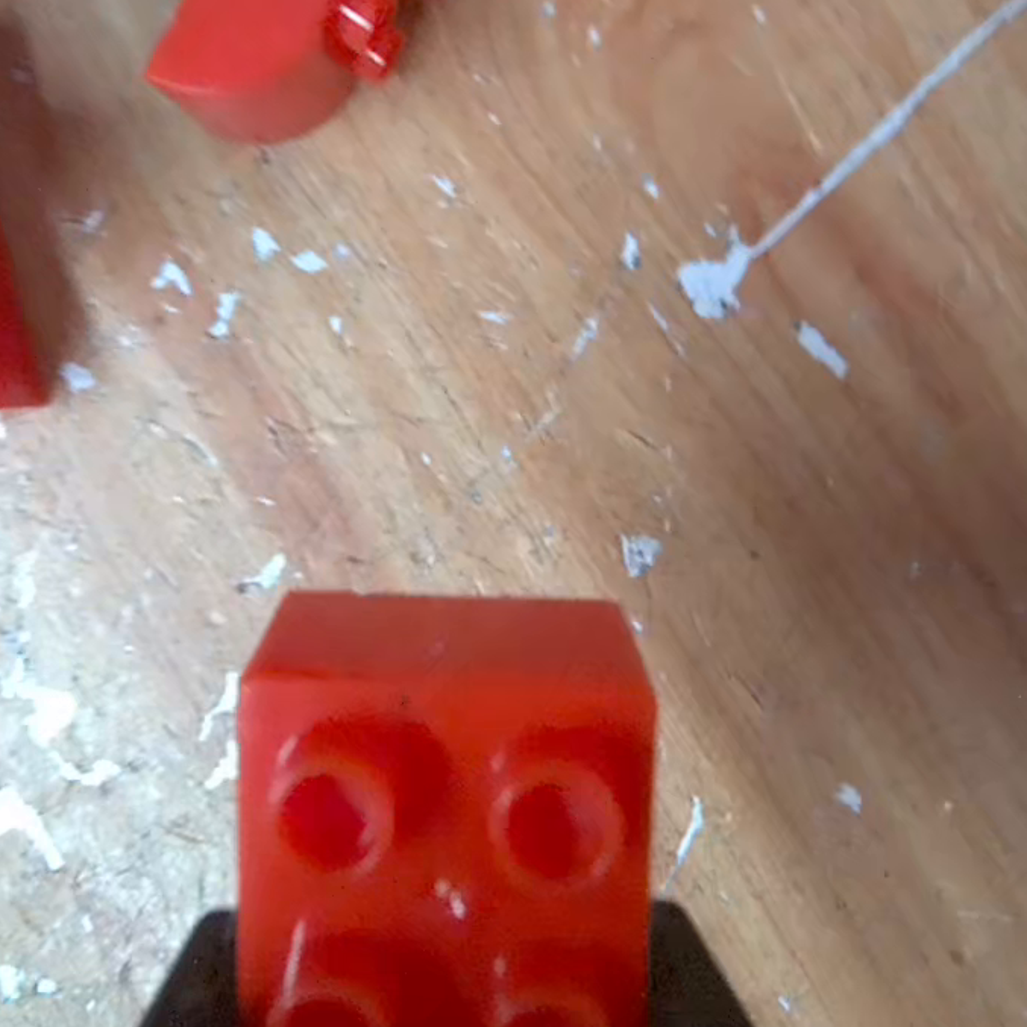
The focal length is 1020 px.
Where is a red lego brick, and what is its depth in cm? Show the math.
Location: (446, 728)
Edge pixels: (240, 870), (647, 882)
Span in the image = √((647 - 240)² + (882 - 870)²) = 407 px
Physical span ≈ 2.9 cm
Depth = focal length · physical span / span in the image = 1020 · 2.9 / 407 = 7.3 cm
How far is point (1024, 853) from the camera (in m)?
0.168
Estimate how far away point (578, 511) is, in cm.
17.3
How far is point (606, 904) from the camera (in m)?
0.073
